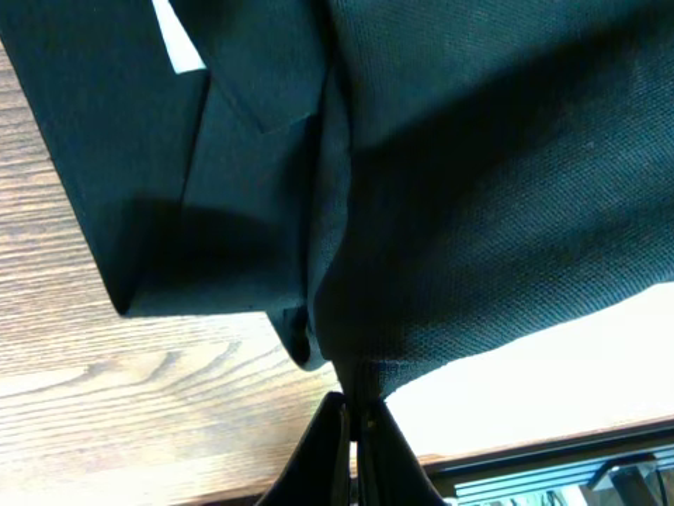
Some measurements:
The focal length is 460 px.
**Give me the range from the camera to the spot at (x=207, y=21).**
Roughly 12.2 cm

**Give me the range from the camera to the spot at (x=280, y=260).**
Roughly 16.8 cm

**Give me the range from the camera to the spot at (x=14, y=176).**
Roughly 15.4 cm

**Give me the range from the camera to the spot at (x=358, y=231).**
Roughly 14.5 cm

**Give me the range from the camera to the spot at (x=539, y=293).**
Roughly 12.0 cm

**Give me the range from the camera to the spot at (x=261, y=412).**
Roughly 28.1 cm

